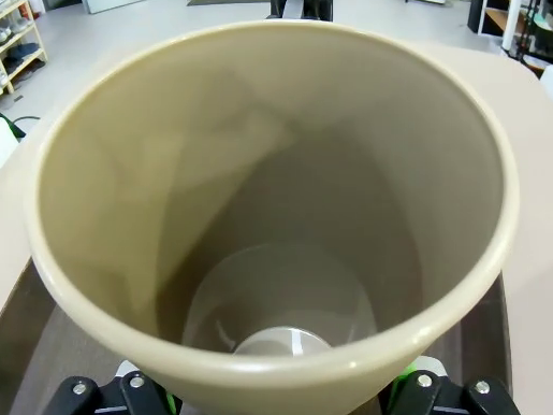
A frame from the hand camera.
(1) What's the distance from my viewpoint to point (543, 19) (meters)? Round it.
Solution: 1.76 meters
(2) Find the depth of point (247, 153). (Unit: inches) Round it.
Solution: 5 inches
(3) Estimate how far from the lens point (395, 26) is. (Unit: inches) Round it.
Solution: 101 inches
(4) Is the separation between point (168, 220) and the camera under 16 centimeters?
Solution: yes
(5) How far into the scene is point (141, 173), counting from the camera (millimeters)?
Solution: 110 millimeters
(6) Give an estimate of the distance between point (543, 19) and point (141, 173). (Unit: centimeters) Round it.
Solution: 258 centimeters
